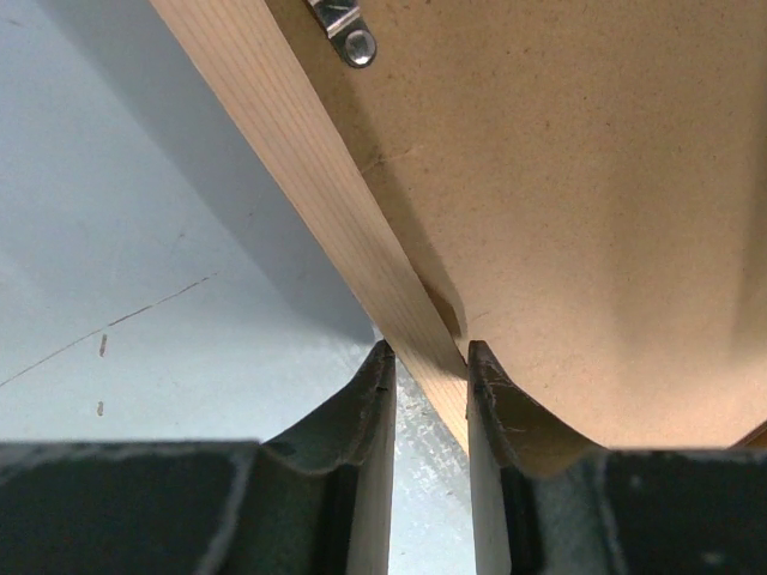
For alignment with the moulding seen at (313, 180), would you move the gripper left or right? Left
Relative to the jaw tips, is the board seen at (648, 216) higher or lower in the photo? Higher
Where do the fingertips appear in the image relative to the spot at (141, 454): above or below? Above
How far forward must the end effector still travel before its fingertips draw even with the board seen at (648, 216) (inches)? Approx. 1.8 inches
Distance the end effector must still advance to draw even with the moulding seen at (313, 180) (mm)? Approx. 8 millimeters
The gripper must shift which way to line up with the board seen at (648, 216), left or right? Right
